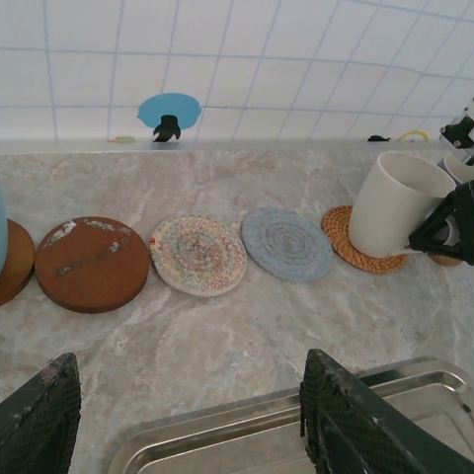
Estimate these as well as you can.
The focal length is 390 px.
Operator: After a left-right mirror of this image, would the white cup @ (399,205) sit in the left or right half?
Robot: left
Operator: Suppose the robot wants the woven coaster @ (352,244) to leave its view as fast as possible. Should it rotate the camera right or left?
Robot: left
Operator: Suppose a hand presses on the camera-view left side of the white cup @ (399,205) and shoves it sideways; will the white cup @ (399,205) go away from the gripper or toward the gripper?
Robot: away from the gripper
